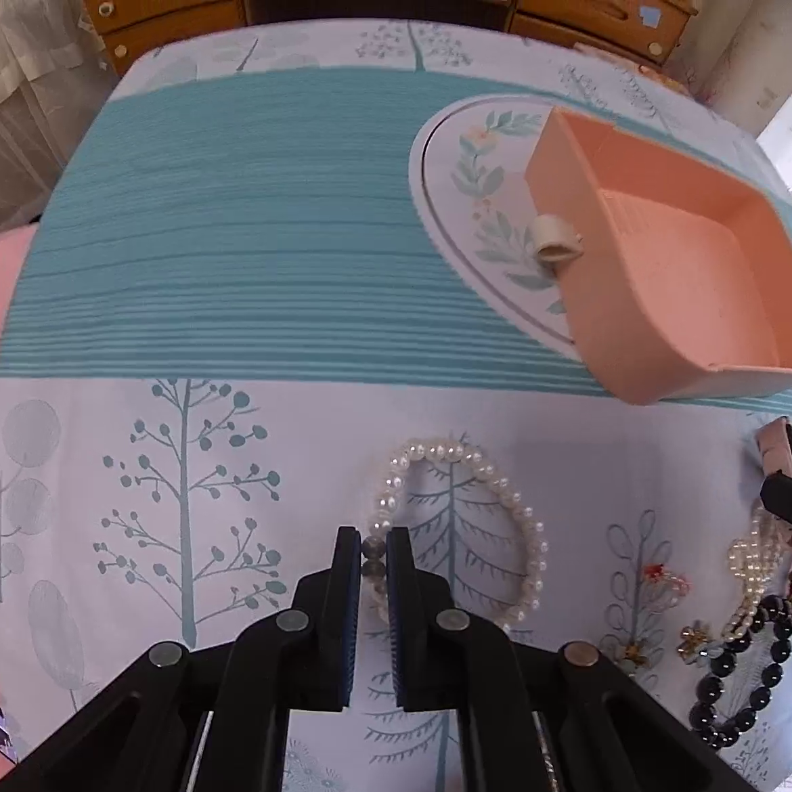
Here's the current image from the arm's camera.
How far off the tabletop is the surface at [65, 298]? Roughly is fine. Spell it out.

zero inches

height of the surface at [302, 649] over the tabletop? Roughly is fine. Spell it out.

three inches

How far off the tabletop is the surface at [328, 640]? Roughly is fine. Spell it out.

three inches

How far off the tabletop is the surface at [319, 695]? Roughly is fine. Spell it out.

three inches

